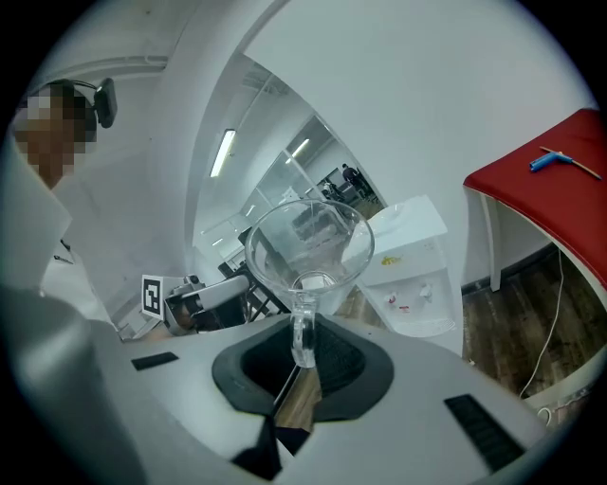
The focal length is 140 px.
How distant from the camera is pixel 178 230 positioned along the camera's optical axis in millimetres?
2106

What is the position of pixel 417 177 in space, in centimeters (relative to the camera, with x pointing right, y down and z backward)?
(48.9, -30.6, -51.0)

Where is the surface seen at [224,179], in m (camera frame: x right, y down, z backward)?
(-1.987, -1.585, -2.939)

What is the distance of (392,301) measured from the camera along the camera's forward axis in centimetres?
38.2

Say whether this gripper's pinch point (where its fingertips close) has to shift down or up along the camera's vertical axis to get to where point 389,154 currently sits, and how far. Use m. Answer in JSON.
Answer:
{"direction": "up", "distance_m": 0.456}

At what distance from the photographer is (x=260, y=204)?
138.12 inches

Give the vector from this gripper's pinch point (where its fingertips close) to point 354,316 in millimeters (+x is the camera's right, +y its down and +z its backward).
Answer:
(450, 628, -1152)

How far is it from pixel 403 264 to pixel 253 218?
4.06m

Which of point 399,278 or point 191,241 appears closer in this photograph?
point 399,278

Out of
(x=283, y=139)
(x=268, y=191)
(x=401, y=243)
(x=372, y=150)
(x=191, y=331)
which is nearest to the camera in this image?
(x=191, y=331)

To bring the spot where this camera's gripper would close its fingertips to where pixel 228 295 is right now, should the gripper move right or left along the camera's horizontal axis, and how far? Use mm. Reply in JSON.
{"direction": "left", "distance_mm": 110}

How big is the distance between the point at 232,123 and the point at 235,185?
5.873 feet

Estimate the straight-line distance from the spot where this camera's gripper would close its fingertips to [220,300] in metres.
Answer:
0.14

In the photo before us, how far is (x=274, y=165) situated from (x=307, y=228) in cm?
322.9

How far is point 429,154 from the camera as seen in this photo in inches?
17.20

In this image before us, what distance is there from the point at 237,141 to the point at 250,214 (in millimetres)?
1989

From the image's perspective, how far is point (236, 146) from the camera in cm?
229.5

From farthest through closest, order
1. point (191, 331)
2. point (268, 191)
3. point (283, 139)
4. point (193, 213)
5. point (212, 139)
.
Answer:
point (268, 191) > point (283, 139) > point (193, 213) > point (212, 139) > point (191, 331)

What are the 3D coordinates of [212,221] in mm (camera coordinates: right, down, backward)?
(-2538, -666, -3386)

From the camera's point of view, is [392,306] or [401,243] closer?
[401,243]

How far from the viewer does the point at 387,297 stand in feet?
1.28

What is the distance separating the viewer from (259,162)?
109.33 inches

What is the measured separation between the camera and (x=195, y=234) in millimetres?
3028

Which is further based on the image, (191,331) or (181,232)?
(181,232)

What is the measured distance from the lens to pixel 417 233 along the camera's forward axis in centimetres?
28.3

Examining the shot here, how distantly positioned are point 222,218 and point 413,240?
4242 mm

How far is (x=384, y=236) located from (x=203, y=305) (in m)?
0.43
